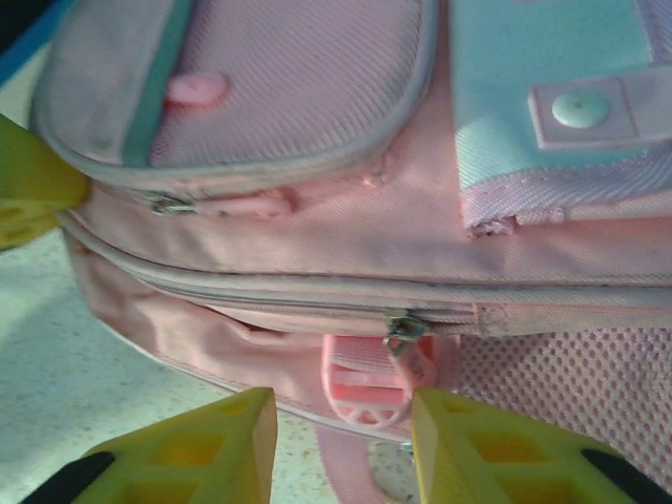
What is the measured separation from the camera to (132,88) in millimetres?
147

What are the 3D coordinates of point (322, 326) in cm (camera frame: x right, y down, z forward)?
(-0.5, 2.4, 14.0)

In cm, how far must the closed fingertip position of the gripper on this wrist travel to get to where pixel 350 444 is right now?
12.6

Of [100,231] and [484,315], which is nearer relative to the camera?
[484,315]

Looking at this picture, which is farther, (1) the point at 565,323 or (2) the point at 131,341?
(2) the point at 131,341

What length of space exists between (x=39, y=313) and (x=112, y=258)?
0.693 feet

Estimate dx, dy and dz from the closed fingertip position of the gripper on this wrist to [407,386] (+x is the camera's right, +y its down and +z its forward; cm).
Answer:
(2.1, 0.7, 3.9)

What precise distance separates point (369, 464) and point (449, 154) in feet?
0.52

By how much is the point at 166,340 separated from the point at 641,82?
18.8 cm

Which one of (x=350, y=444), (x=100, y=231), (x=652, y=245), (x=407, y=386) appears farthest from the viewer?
(x=350, y=444)

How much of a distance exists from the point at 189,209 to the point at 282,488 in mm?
161

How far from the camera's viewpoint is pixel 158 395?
25.6 cm

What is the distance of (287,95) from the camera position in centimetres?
13.9

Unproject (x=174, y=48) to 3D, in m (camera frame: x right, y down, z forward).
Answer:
(-0.064, -0.081, 0.160)

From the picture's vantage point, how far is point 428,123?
0.13 m

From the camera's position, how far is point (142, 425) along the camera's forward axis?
0.25m

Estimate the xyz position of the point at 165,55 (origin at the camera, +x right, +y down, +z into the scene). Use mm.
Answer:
(-67, -78, 157)

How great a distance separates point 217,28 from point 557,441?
0.587ft

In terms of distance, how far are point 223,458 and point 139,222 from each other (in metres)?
0.12

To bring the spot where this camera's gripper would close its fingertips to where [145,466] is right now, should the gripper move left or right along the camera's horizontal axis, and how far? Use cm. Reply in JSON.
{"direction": "left", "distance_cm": 3.0}

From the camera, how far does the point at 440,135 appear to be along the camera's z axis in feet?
0.42

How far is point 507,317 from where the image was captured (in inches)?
4.51

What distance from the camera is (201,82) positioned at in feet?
0.48

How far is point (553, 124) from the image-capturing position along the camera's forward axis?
113mm

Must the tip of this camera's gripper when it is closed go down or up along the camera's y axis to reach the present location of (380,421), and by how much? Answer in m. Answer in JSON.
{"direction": "down", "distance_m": 0.021}

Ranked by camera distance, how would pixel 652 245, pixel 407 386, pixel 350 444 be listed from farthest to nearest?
pixel 350 444
pixel 407 386
pixel 652 245
